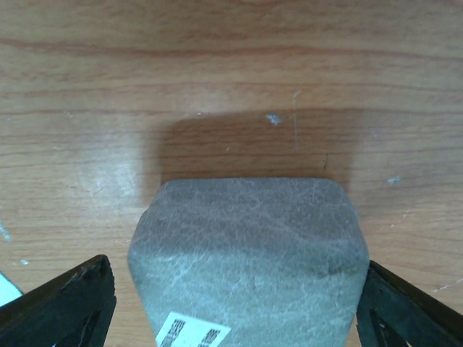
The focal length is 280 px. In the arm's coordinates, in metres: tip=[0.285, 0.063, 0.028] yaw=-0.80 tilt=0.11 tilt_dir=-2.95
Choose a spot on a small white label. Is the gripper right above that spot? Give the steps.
Small white label: pixel (182, 330)
Going straight down, the gripper lands at: (235, 268)
Error right in the image ≈ -0.016 m
Error up in the image ≈ -0.012 m
Image right, in the arm's axes = (cos(yaw), sin(yaw)) = (cos(-0.80), sin(-0.80)) = (0.697, -0.717)
Image up, in the arm's axes = (-sin(yaw), cos(yaw)) = (0.717, 0.697)
Move = error right × image right + error up × image up = -0.016 × (0.697, -0.717) + (-0.012) × (0.717, 0.697) = (-0.020, 0.003) m
Goal = tip + move = (0.285, 0.063) + (-0.020, 0.003) = (0.265, 0.066) m
Distance to move = √((-0.020)² + 0.003²) = 0.02022 m
Lined up (within 0.02 m)? 0.02022 ≥ 0.02, so no
